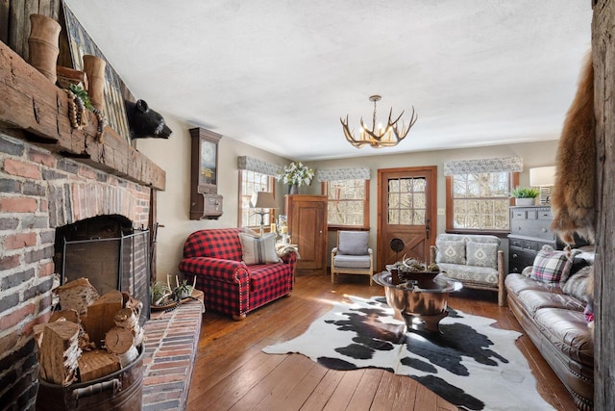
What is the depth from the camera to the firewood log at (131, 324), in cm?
111.2
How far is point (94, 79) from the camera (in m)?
1.408
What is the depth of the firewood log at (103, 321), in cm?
113.3
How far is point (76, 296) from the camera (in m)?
1.240
